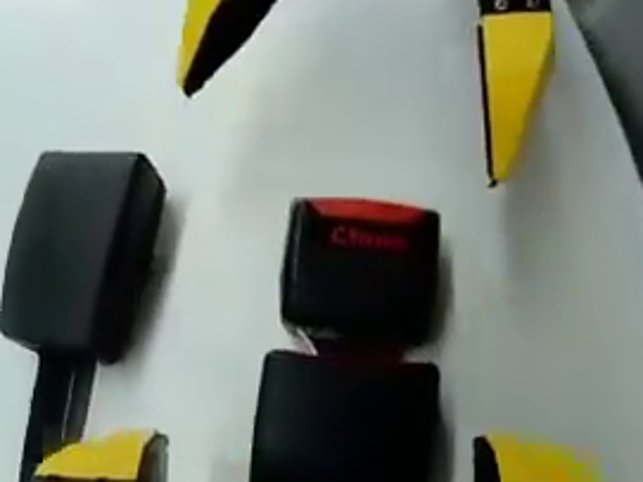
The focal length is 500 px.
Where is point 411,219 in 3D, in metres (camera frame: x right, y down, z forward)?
(0.028, -0.006, 0.155)

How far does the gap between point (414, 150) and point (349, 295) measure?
0.08 metres

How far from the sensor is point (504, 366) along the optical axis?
0.16 m

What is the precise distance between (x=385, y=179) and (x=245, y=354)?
88 mm

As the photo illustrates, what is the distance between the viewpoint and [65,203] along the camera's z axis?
16.2cm

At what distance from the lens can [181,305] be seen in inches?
6.96

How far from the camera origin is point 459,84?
0.739 ft

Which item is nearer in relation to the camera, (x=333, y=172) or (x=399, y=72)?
(x=333, y=172)

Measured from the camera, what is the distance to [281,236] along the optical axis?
0.19 metres

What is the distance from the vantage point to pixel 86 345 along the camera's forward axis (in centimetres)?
14.8

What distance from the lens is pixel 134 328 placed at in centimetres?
17.2

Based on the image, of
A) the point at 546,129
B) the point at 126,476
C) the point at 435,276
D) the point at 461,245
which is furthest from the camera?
the point at 546,129

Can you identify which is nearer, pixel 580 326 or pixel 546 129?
pixel 580 326

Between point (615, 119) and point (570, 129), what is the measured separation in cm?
3.1

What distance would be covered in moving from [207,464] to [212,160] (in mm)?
122

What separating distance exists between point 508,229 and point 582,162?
0.06 metres

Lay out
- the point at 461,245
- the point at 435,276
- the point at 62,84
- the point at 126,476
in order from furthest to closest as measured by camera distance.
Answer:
1. the point at 62,84
2. the point at 461,245
3. the point at 435,276
4. the point at 126,476

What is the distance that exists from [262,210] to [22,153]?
0.424 feet

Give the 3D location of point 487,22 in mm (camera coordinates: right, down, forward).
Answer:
(48, -62, 128)

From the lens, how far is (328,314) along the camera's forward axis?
150 millimetres

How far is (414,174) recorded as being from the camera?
7.93 inches

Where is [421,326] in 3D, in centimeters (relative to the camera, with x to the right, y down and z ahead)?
(3.0, 2.6, 15.1)

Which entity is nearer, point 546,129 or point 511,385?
point 511,385
